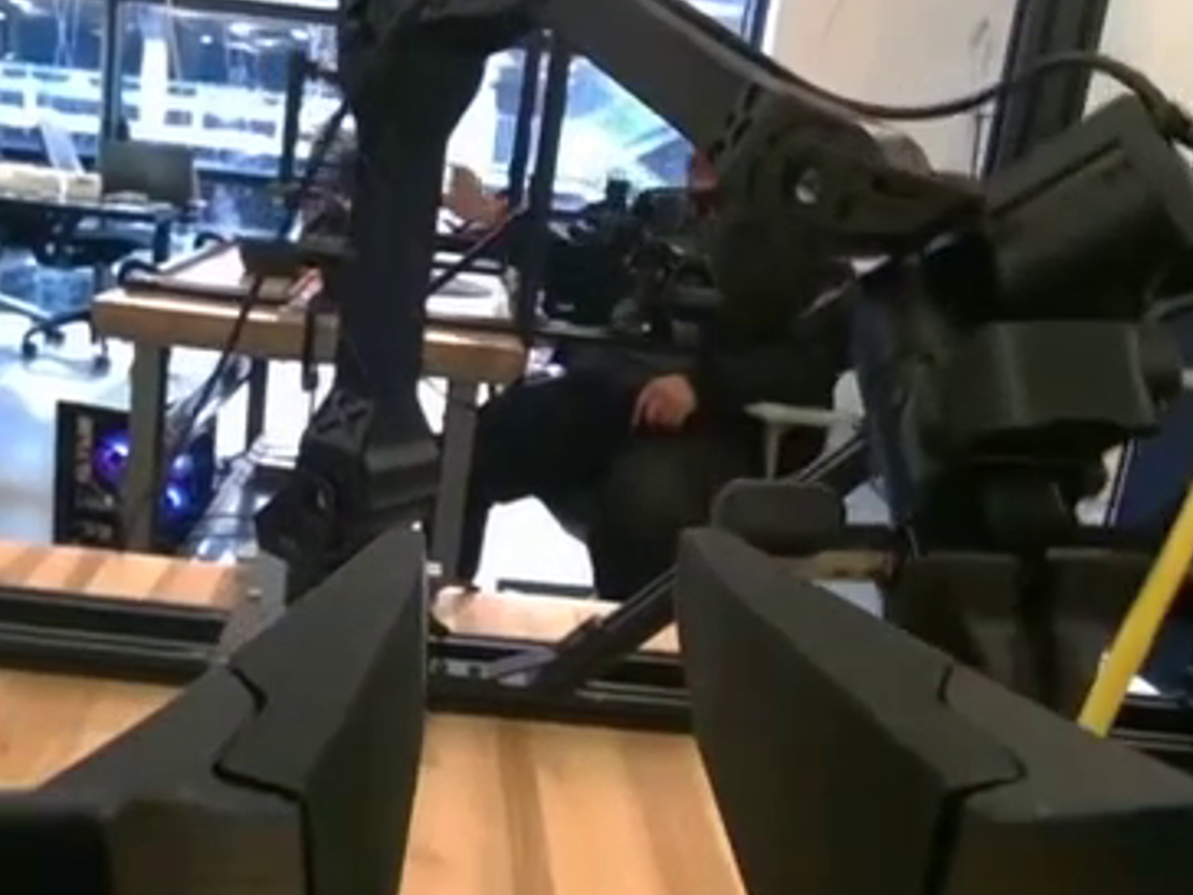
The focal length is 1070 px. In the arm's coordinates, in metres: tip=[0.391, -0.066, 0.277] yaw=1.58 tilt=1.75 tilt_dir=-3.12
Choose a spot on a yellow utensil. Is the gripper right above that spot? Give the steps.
Yellow utensil: at (1158, 572)
Going straight down, the gripper lands: below the picture
Error right in the picture ~ 0.212 m
Error up in the picture ~ 0.211 m
Picture right, in the arm's axes = (cos(yaw), sin(yaw)) = (cos(1.58), sin(1.58)) = (-0.009, 1.000)
Picture up, in the arm's axes = (-sin(yaw), cos(yaw)) = (-1.000, -0.009)
Move = error right * picture right + error up * picture up = 0.212 * (-0.009, 1.000) + 0.211 * (-1.000, -0.009) = (-0.213, 0.210) m
Goal = tip + move = (0.391, -0.066) + (-0.213, 0.210) = (0.178, 0.144) m
Distance to move = sqrt((-0.213)**2 + 0.210**2) = 0.299 m
Lined up (within 0.02 m)? 0.299 >= 0.02, so no
